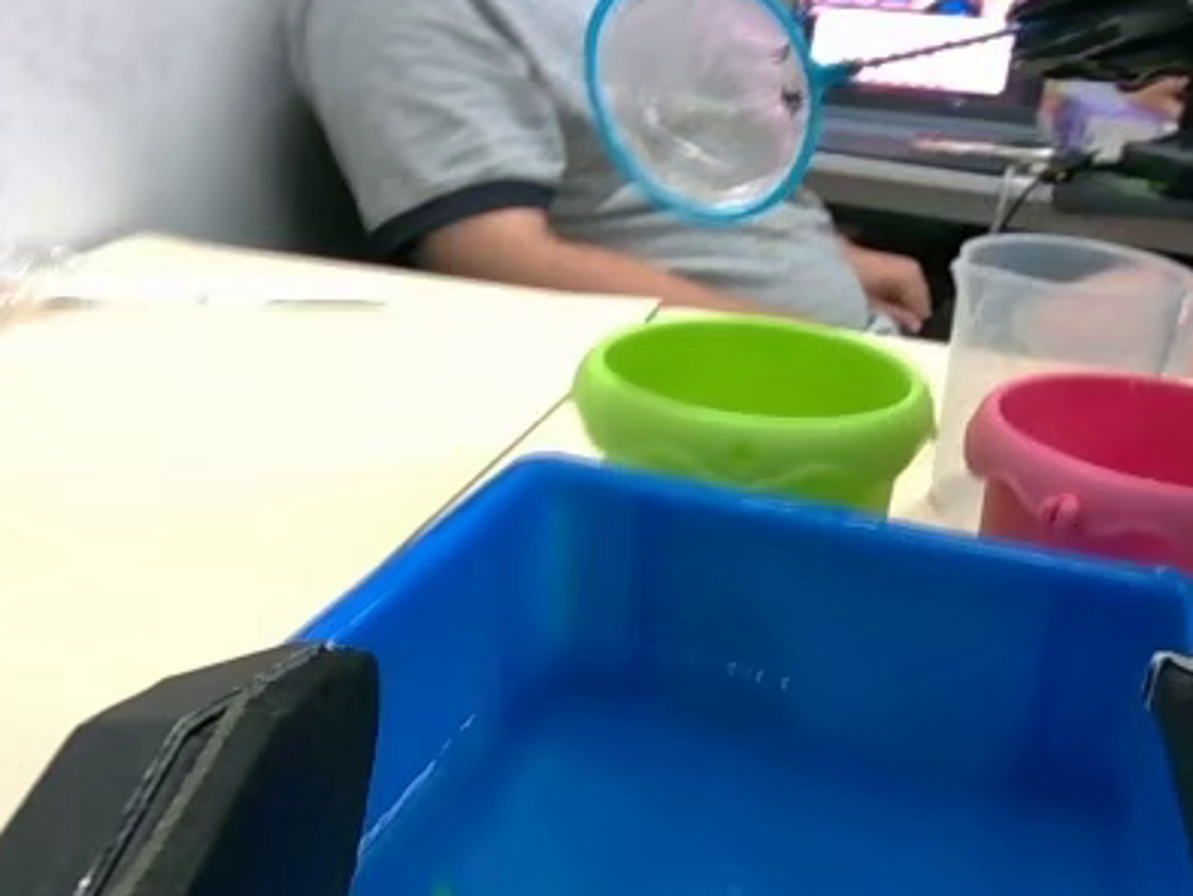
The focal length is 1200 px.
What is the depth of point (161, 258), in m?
0.782
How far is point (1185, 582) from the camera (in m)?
0.308
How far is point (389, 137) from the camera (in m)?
0.899
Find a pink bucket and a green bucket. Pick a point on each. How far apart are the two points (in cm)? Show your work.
Pink bucket: at (1067, 476), depth ~ 33.9 cm
Green bucket: at (758, 431), depth ~ 34.9 cm
Gap across the image ~ 8.9 cm
Depth gap = 34.9 - 33.9 = 1.0 cm
Total distance = sqrt(gap across the image**2 + depth gap**2) = sqrt(8.9**2 + 1.0**2) = 9.0 cm
